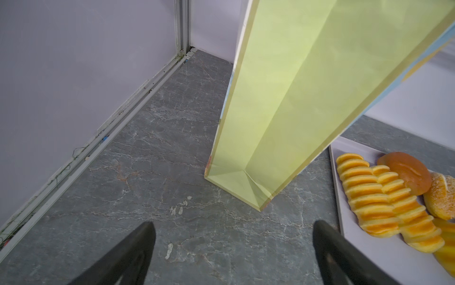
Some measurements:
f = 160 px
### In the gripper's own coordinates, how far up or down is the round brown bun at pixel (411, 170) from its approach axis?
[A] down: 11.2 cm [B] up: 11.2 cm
[A]

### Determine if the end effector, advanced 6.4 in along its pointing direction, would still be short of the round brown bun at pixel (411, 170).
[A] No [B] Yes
[B]

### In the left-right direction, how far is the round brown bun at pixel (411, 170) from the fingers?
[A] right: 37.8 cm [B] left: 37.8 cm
[A]

